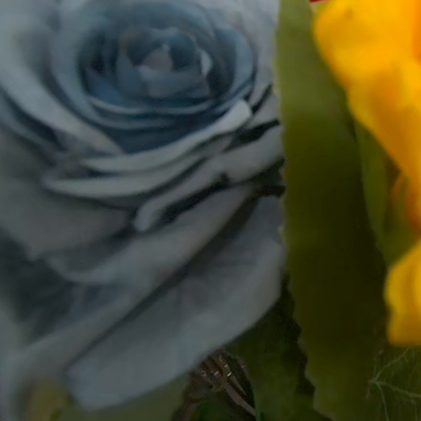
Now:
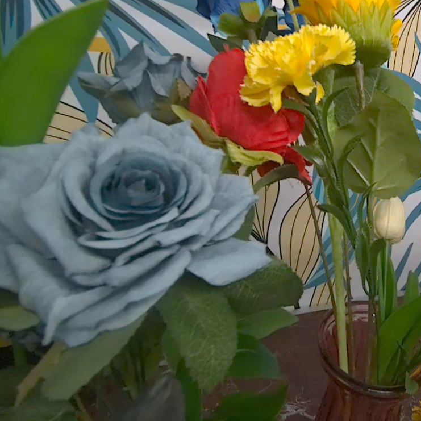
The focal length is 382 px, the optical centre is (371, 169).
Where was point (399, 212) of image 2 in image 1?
out of view
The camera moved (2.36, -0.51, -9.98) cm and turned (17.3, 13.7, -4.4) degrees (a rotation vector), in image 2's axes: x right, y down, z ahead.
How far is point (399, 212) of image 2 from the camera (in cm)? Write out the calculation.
In image 1: out of view, so can't triangulate
Estimated depth ≈ 36.8 cm
